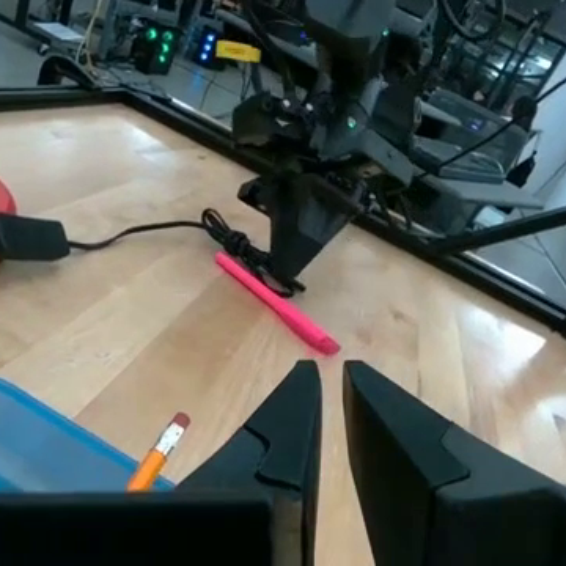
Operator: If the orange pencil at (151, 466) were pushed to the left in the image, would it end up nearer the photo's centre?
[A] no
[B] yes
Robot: A
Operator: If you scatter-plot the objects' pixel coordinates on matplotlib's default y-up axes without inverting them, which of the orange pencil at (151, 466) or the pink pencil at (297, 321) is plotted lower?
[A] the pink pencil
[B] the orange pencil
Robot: A
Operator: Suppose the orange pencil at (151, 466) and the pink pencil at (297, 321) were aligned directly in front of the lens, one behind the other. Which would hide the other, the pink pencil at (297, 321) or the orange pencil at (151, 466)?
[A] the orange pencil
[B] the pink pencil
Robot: A
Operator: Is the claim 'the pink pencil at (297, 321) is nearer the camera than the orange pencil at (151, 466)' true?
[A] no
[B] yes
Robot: A
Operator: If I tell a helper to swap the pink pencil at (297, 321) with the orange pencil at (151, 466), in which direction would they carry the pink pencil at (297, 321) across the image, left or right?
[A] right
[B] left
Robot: B
